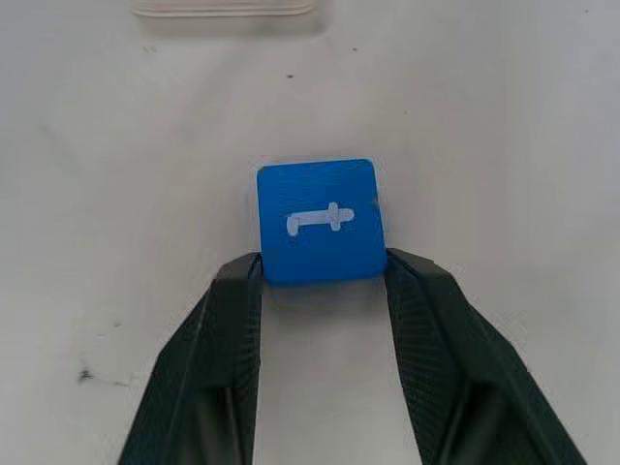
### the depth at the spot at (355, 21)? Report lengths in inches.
5.4 in

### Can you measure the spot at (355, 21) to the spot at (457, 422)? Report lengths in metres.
0.131 m

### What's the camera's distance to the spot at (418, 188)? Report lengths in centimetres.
12.4 cm

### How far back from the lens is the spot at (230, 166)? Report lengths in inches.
4.9 in

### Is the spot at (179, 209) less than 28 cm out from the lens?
yep

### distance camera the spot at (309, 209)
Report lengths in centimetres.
9.8 cm

